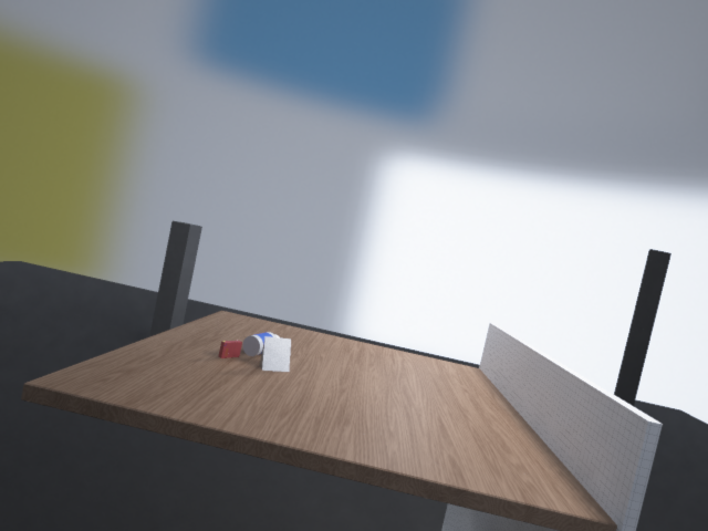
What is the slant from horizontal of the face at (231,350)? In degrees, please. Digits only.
90

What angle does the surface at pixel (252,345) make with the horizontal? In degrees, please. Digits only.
89

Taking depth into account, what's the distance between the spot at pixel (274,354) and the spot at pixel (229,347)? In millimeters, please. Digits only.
113

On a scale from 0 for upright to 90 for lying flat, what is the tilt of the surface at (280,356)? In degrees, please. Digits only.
24

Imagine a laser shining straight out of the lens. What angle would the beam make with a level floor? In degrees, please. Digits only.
2

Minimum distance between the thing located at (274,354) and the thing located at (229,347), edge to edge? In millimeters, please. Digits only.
65

